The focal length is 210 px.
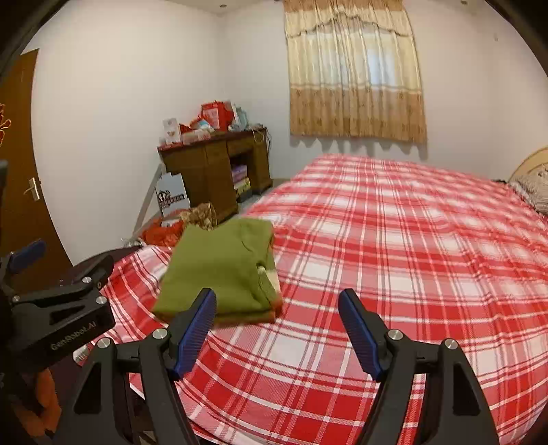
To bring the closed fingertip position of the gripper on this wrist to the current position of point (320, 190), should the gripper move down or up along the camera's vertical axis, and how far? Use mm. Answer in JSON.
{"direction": "up", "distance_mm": 196}

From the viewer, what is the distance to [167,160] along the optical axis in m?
1.620

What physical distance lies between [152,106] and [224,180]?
39.76 inches

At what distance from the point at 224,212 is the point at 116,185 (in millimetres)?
990

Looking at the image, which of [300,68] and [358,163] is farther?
[300,68]

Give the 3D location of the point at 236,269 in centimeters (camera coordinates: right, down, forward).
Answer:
(-6.0, 5.3, 31.6)

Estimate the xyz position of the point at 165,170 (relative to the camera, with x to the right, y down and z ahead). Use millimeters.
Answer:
(-1017, -600, 1678)

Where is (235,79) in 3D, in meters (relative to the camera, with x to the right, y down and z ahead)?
(-0.506, -1.937, 2.050)

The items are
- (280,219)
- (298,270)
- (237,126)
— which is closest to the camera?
(298,270)

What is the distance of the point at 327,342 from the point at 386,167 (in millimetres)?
1133

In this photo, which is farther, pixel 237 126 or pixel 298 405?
pixel 237 126

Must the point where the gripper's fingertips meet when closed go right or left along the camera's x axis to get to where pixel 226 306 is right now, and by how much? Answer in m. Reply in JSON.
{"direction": "left", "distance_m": 0.072}

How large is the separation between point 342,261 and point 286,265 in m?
0.110

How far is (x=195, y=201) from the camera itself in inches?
68.49

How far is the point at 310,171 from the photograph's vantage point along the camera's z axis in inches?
39.83

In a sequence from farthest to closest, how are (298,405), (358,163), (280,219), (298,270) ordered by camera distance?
(358,163) → (280,219) → (298,270) → (298,405)

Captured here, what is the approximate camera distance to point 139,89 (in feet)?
3.864

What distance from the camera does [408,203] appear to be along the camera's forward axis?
23.98 inches

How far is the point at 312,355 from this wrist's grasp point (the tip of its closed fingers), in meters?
0.166

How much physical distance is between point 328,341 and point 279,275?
0.151 metres

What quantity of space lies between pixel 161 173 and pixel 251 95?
1.418 metres

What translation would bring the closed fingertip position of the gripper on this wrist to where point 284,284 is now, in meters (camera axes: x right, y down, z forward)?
(0.013, 0.046, 0.217)

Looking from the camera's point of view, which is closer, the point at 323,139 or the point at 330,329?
the point at 330,329

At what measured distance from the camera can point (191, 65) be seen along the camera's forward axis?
1578 millimetres

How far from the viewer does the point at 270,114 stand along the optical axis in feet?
7.103

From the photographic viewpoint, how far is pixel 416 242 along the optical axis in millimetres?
417

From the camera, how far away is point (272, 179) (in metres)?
2.575
